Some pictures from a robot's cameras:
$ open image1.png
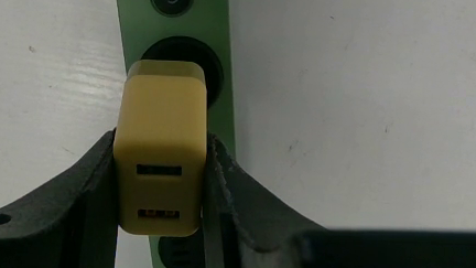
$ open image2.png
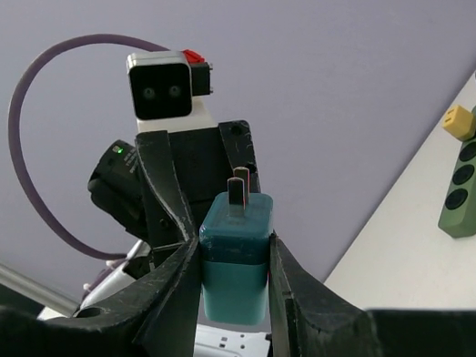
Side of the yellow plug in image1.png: left.
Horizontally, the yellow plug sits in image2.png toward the right.
